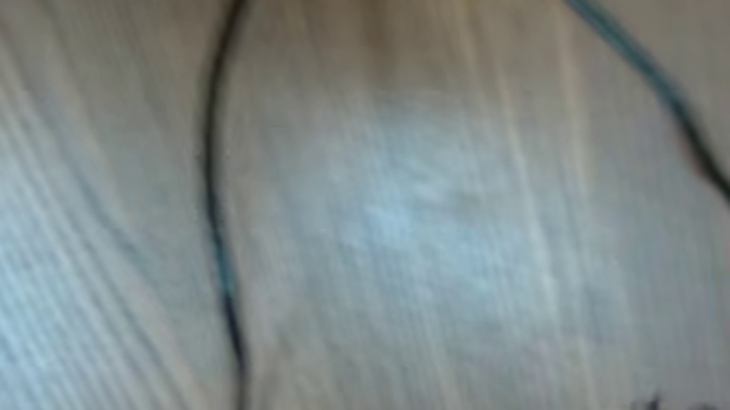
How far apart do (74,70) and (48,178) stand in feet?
0.132

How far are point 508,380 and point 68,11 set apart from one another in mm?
207

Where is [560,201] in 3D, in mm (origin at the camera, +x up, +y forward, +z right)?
(1, 252, 69)

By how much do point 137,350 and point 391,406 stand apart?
0.330ft

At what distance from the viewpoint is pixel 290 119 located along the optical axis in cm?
24.0

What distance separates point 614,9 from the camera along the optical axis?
234mm

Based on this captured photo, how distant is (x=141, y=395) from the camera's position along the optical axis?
26.9 centimetres

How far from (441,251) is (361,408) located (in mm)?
71

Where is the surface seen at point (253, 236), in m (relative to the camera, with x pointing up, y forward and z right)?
(-0.011, 0.252, -0.040)

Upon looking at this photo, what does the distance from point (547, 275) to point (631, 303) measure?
0.111 ft

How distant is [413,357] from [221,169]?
0.101 metres

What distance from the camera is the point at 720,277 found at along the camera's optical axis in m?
0.263

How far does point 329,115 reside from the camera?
9.47 inches

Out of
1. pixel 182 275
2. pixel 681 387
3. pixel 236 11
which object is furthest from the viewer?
pixel 681 387

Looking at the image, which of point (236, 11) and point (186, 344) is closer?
point (236, 11)

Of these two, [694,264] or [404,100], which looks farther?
[694,264]

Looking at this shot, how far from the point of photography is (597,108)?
24.3 cm

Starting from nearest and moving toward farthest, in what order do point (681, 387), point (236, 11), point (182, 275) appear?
point (236, 11), point (182, 275), point (681, 387)

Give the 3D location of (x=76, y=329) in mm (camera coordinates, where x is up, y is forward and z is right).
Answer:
(-47, 260, -110)

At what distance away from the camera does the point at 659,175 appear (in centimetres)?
25.1

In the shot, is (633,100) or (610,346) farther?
(610,346)

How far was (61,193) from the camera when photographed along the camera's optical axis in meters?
0.245

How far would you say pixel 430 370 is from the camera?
0.886ft
